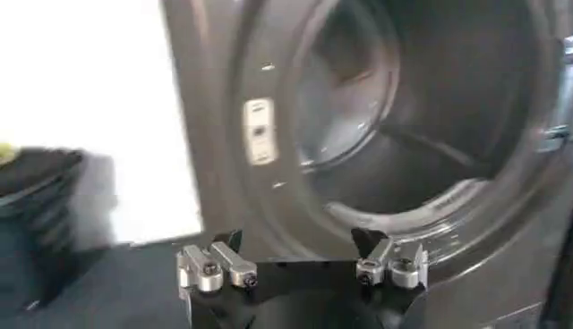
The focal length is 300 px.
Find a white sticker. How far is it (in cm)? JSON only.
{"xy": [257, 110], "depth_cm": 36.3}
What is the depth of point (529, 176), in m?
0.512
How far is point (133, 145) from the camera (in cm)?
101.1
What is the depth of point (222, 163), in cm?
37.2
